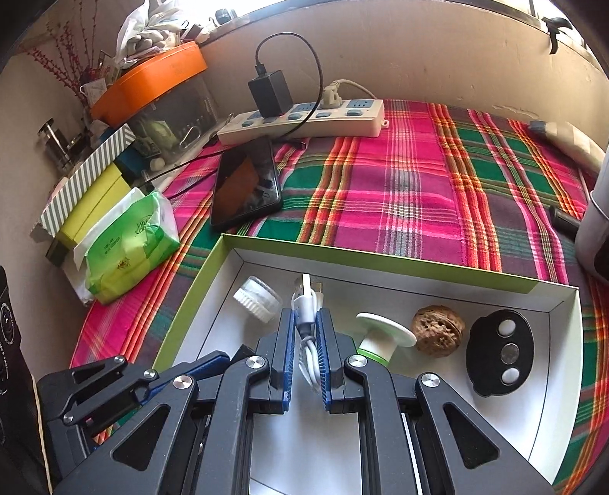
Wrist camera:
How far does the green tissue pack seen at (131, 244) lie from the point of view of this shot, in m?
approximately 0.189 m

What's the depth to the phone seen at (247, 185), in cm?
approximately 23.6 cm

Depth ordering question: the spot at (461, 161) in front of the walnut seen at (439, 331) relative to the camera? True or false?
false

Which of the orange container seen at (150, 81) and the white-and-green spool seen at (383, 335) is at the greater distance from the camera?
the orange container

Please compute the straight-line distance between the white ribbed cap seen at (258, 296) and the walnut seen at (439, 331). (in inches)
approximately 3.9 in

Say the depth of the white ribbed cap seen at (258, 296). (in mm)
approximately 131 mm

